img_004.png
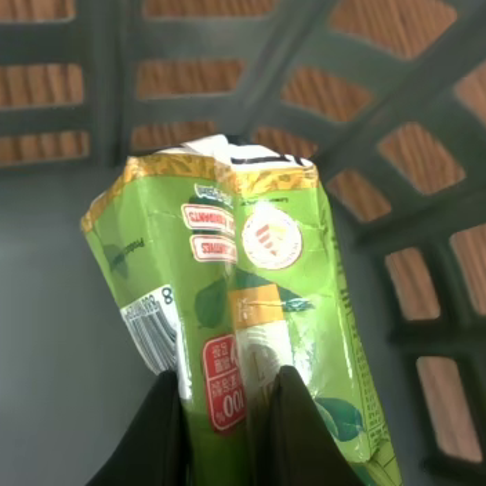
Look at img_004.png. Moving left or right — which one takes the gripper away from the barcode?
Right.
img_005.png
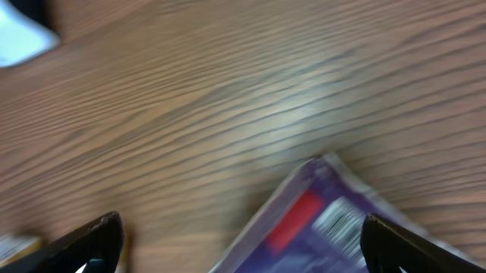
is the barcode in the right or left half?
Right.
